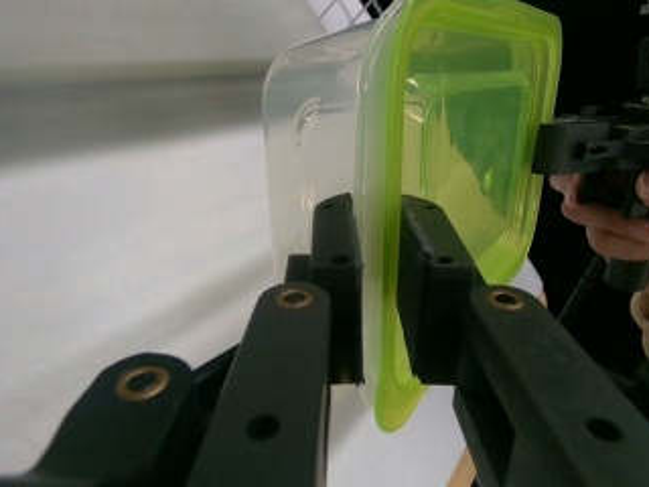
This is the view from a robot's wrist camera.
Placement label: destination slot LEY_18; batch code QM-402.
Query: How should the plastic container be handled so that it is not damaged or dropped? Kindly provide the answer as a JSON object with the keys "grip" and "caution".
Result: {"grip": "Hold the rim firmly with moderate, even pressure", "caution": "Avoid squeezing the thin walls and keep the container steady while moving it"}
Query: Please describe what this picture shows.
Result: A black gripper holds the rim of a translucent plastic container with a lime-green lid, while a hand with a second black device is visible at the right against a largely white background.
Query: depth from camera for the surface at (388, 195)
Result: ~102 mm.
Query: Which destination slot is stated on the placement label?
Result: Slot LEY_18.
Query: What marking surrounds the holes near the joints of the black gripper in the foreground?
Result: Brass-coloured rings surround the holes near the joints.
